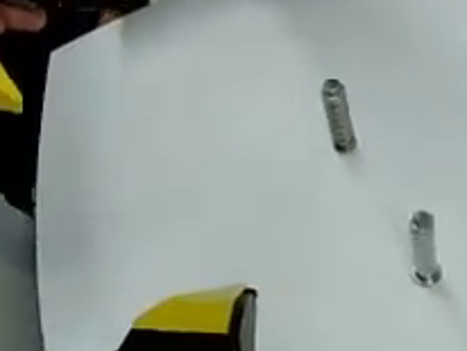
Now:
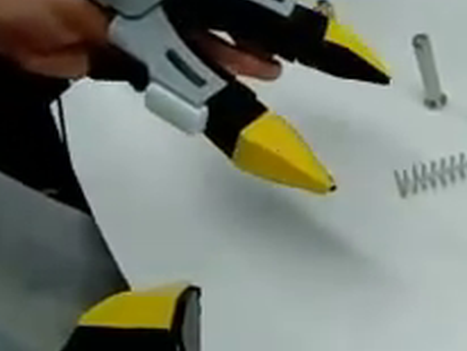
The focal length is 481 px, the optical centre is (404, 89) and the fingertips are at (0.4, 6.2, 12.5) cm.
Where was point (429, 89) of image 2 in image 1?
[421, 264]
